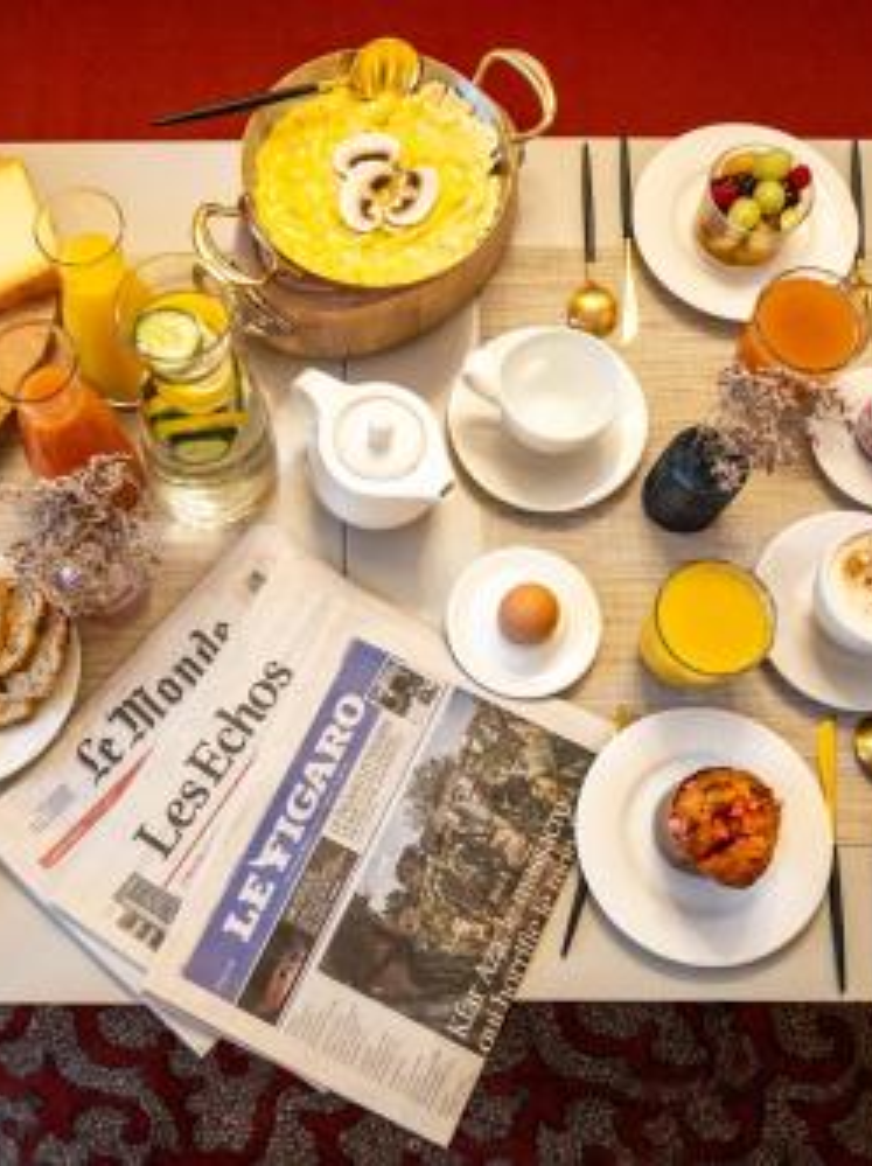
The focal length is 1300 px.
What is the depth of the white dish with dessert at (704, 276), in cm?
134.3
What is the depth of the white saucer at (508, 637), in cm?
123.4
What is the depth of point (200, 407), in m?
1.182
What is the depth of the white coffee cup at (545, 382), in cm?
124.8
